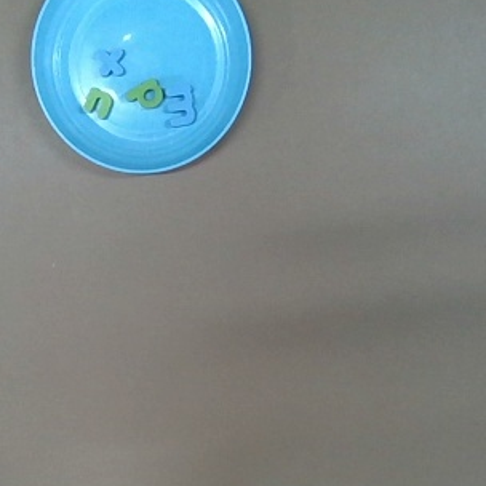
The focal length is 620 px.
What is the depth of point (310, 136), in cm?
59.2
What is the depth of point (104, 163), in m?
0.577
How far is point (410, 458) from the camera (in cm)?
65.4
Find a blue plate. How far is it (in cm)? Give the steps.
Pixel: (66, 15)
Edge pixels: (31, 58), (251, 58)
Apparent span = 251 - 31 = 220 px
True span ≈ 20.0 cm
Distance from the camera = focal length × true span / apparent span = 620 × 20.0 / 220 = 56.4 cm
